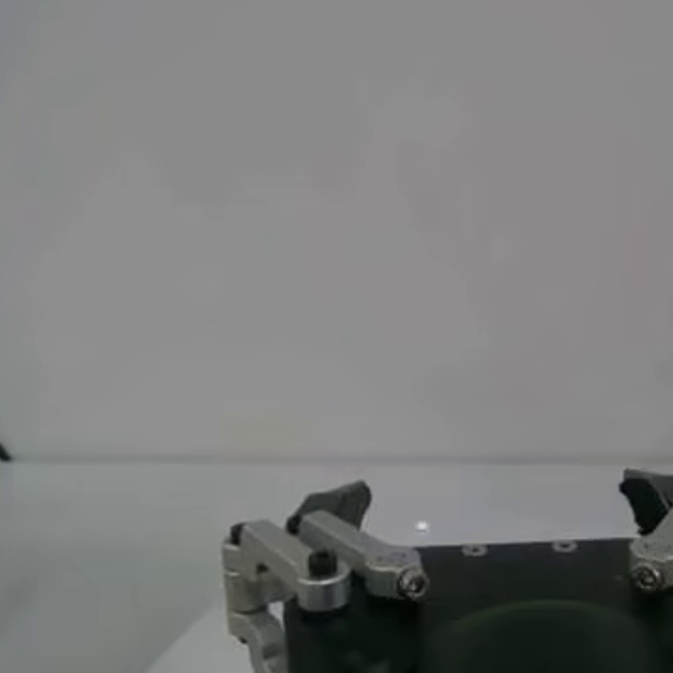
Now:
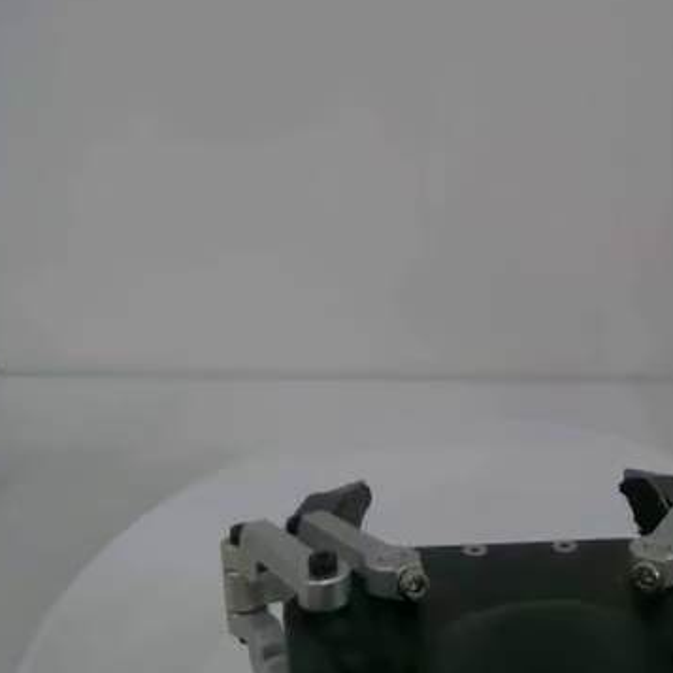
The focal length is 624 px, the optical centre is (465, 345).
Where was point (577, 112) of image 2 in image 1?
[586, 209]
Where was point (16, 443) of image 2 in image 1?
[38, 539]
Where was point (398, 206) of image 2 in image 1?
[414, 297]
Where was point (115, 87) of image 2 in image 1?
[145, 188]
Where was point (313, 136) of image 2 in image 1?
[333, 233]
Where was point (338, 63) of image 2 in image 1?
[358, 165]
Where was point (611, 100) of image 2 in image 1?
[618, 199]
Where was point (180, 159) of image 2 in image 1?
[204, 254]
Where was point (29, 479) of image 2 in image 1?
[53, 580]
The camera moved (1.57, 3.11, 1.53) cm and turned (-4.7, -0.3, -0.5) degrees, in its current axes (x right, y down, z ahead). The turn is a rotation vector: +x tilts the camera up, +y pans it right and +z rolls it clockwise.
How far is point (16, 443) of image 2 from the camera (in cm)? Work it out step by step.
In image 1: (38, 539)
Lens distortion: too large to triangulate
Estimated depth ≈ 46.0 cm
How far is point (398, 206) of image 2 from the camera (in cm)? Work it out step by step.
In image 1: (414, 297)
Lens distortion: small
Corrected for the turn = (414, 297) rotated by (4.7, 0.3, 0.5) degrees = (417, 245)
Parallax in y = 245 - 206 = 39 px
Pixels from centre = 245 - 345 = -100 px
Depth = (focal length * move down - pixels from centre * move ahead) / parallax = (624 * 3.11 - (-100) * 1.53) / 39 = (1940.64 - (-153)) / 39 = 2093.64 / 39 = 53.7 cm
